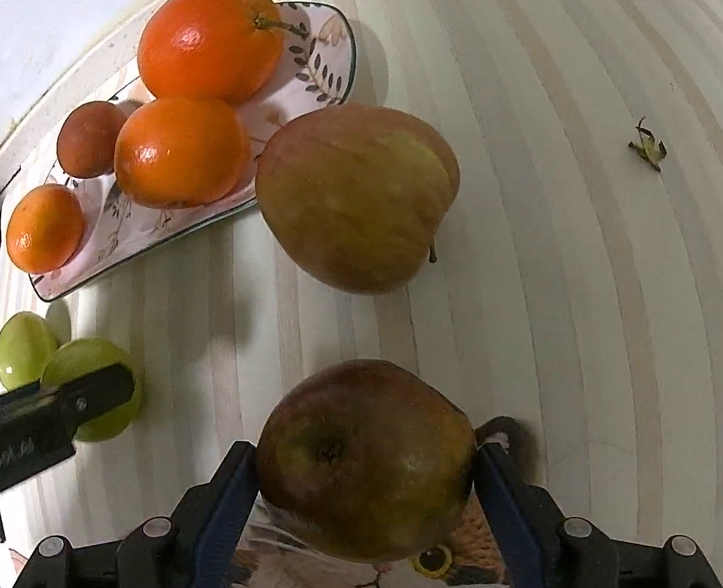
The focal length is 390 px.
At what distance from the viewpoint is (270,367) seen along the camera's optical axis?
164mm

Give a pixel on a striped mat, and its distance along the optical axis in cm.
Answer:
(623, 295), 12.5 cm

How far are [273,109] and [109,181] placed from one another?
0.451 ft

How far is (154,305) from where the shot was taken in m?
0.20

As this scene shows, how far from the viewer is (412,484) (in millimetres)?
85

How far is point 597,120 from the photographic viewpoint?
143 mm

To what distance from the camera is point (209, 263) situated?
18.7 cm

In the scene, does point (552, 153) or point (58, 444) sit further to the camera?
point (552, 153)

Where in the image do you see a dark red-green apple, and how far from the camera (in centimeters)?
[366, 458], 8.7 centimeters

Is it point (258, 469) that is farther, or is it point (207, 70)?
point (207, 70)

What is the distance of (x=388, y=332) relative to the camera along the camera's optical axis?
151 mm

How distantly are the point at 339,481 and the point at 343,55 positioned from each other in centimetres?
17.5

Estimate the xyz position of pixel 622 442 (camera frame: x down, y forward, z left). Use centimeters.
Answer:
(5.1, 11.3, -9.6)

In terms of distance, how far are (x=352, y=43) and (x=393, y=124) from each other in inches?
3.40

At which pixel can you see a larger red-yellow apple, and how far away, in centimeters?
(359, 197), 10.3 centimeters

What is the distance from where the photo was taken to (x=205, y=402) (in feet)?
0.56

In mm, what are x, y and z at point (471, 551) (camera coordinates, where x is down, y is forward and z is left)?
(95, 120, -42)

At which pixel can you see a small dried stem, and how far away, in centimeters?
(647, 144), 13.3 centimeters

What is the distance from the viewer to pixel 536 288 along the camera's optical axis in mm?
137

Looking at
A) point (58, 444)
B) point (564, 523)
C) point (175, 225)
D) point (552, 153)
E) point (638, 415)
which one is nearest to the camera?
point (564, 523)

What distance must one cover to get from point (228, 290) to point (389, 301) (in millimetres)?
79
